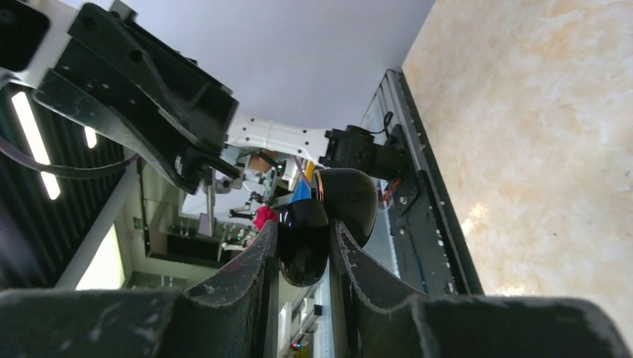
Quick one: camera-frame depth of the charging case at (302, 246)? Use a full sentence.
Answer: The camera is separated from the charging case at (302, 246) by 0.135 meters.
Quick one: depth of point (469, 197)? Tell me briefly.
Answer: The camera is separated from point (469, 197) by 0.413 meters.
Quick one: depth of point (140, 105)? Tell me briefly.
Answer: The camera is separated from point (140, 105) by 0.211 meters.
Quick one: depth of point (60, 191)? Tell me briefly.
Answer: The camera is separated from point (60, 191) by 3.256 meters.
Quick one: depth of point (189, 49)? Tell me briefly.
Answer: The camera is separated from point (189, 49) by 0.771 meters.
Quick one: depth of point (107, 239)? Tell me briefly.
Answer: The camera is separated from point (107, 239) by 4.068 meters.
